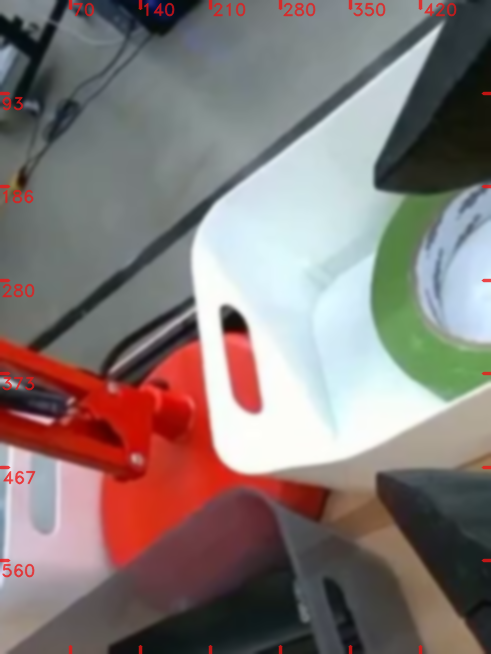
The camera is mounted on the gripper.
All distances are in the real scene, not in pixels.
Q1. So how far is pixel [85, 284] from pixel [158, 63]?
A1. 0.96 meters

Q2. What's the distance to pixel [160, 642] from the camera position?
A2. 0.27 meters

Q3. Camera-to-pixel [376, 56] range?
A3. 1.86 meters

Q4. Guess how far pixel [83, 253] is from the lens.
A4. 2.57 meters

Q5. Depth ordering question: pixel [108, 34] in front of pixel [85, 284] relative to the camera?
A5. no

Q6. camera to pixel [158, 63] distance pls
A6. 2.76 meters

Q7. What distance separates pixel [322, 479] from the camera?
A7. 0.25 meters

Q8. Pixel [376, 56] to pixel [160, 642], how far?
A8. 1.85 meters

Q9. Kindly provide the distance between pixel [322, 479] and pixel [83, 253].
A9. 2.43 meters

